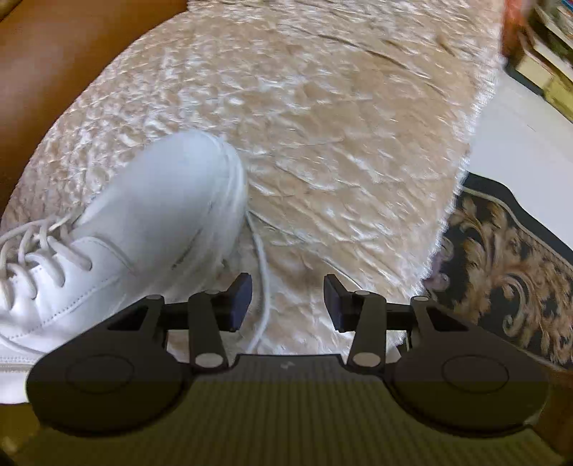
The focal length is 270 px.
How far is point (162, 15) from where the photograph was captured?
342 mm

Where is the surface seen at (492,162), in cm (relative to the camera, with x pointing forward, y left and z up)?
(66.4, -65.3, 21.8)

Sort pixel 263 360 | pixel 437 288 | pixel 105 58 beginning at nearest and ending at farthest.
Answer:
pixel 263 360
pixel 105 58
pixel 437 288

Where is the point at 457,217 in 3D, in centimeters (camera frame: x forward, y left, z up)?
(56.9, -41.4, 3.2)

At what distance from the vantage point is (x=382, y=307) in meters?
0.090

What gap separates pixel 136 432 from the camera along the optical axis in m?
0.033

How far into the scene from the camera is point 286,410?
0.142 feet

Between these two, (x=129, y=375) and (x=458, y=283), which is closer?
(x=129, y=375)

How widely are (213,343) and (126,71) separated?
42.2 centimetres

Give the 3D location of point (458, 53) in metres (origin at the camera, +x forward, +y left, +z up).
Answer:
(0.247, -0.226, 0.236)

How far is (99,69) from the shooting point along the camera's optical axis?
0.310 meters

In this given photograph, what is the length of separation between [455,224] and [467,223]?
0.044 metres

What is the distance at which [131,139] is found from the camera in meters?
0.247

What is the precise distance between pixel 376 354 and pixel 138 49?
49.9cm

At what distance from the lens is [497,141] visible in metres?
0.700

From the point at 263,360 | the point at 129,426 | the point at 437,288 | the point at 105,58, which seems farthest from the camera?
the point at 437,288

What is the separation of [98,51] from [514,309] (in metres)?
1.065

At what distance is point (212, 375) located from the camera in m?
0.053

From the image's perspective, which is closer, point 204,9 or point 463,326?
point 463,326

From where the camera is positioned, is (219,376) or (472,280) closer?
(219,376)

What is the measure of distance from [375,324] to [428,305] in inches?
0.97

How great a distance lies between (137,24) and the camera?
12.48 inches

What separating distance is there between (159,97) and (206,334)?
0.990ft
